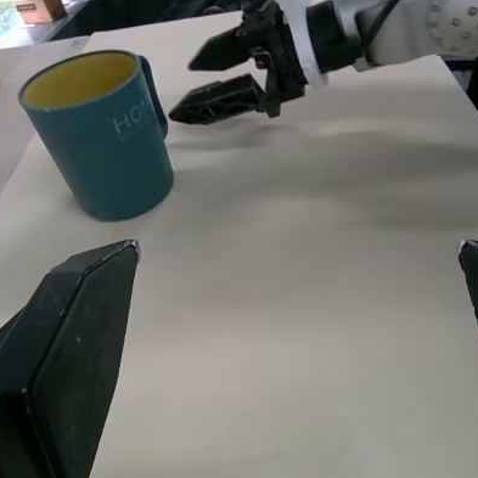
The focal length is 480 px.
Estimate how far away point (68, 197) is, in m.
0.36
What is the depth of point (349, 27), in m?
0.31
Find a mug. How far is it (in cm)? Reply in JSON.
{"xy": [101, 133], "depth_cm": 28.4}
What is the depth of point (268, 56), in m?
0.33
